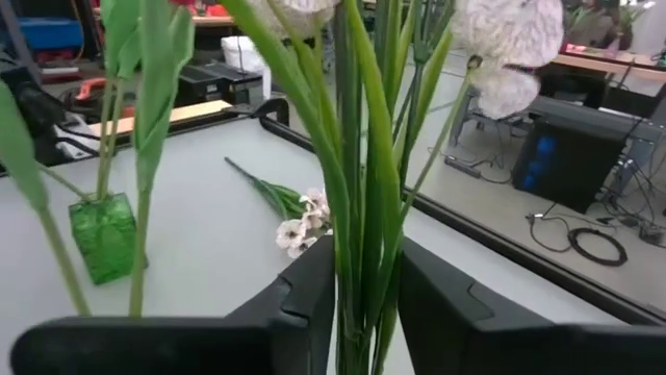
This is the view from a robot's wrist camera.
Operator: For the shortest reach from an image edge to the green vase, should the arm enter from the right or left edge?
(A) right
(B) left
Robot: B
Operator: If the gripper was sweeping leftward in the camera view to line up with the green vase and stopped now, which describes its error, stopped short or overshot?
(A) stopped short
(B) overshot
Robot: A
